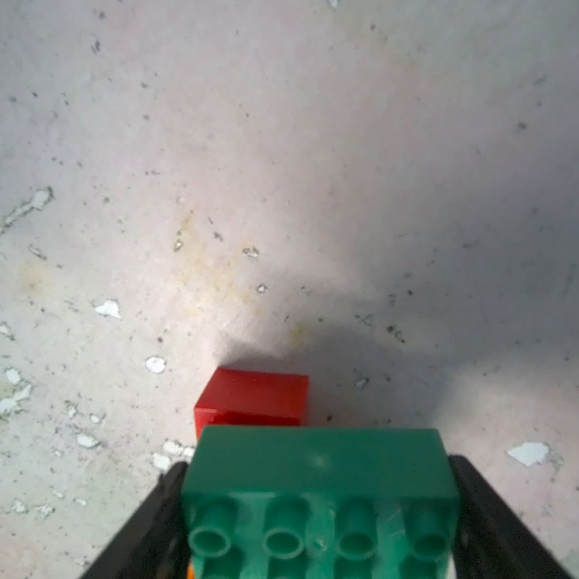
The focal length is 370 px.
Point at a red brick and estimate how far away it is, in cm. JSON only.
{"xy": [251, 399], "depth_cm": 11.1}
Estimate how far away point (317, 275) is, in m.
0.112
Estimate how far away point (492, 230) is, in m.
0.103
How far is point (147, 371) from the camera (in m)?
0.130
